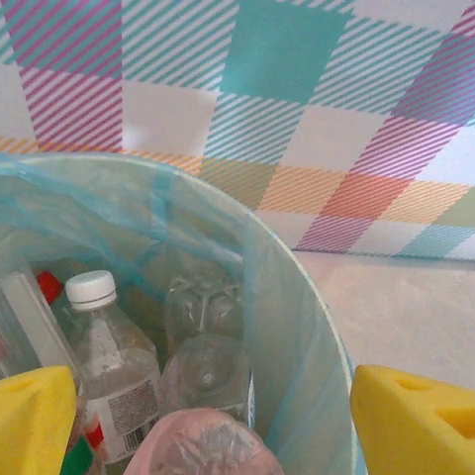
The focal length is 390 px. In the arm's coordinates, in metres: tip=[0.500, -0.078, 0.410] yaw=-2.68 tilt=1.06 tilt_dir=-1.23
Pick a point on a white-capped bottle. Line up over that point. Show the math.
White-capped bottle: at (115, 355)
Going straight down, the gripper lands at: (171, 435)
Error right in the image ≈ -0.030 m
Error up in the image ≈ 0.059 m
Image right, in the arm's axes = (cos(yaw), sin(yaw)) = (cos(-2.68), sin(-2.68)) = (-0.895, -0.445)
Image up, in the arm's axes = (-sin(yaw), cos(yaw)) = (0.445, -0.895)
Move = error right * image right + error up * image up = -0.030 * (-0.895, -0.445) + 0.059 * (0.445, -0.895) = (0.053, -0.039) m
New position = tip + move = (0.500, -0.078) + (0.053, -0.039) = (0.553, -0.117) m
Length of the move = sqrt(0.053^2 + (-0.039)^2) = 0.066 m
Lined up before the move (within 0.02 m)? 0.066 >= 0.02, so no
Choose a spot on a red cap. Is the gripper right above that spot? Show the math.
Red cap: at (51, 287)
Going straight down, the gripper lands at: (171, 435)
Error right in the image ≈ -0.084 m
Error up in the image ≈ 0.111 m
Image right, in the arm's axes = (cos(yaw), sin(yaw)) = (cos(-2.68), sin(-2.68)) = (-0.895, -0.445)
Image up, in the arm's axes = (-sin(yaw), cos(yaw)) = (0.445, -0.895)
Move = error right * image right + error up * image up = -0.084 * (-0.895, -0.445) + 0.111 * (0.445, -0.895) = (0.125, -0.062) m
New position = tip + move = (0.500, -0.078) + (0.125, -0.062) = (0.625, -0.140) m
Length of the move = sqrt(0.125^2 + (-0.062)^2) = 0.140 m
Lined up (within 0.02 m)? 0.140 >= 0.02, so no
